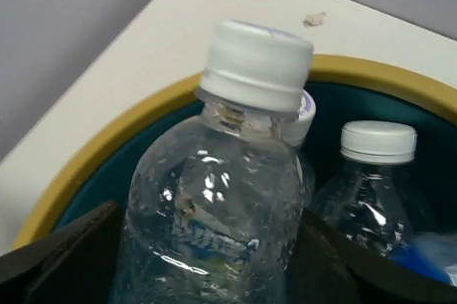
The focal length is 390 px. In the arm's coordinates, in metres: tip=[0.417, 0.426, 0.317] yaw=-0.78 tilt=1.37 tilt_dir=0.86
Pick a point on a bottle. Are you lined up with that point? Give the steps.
Bottle: at (214, 209)
Where the gripper would land if it went straight down: (203, 211)
Error right in the picture ≈ 0.011 m
Error up in the picture ≈ -0.006 m
Picture right, in the arm's axes = (cos(yaw), sin(yaw)) = (cos(-0.78), sin(-0.78)) = (0.711, -0.703)
Picture up, in the arm's axes = (-sin(yaw), cos(yaw)) = (0.703, 0.711)
Move = error right * picture right + error up * picture up = 0.011 * (0.711, -0.703) + (-0.006) * (0.703, 0.711) = (0.004, -0.012) m
New position = tip + move = (0.417, 0.426) + (0.004, -0.012) = (0.421, 0.414) m
Length of the move = sqrt(0.004^2 + (-0.012)^2) = 0.013 m
Lined up (within 0.02 m)? 0.013 < 0.02, so yes
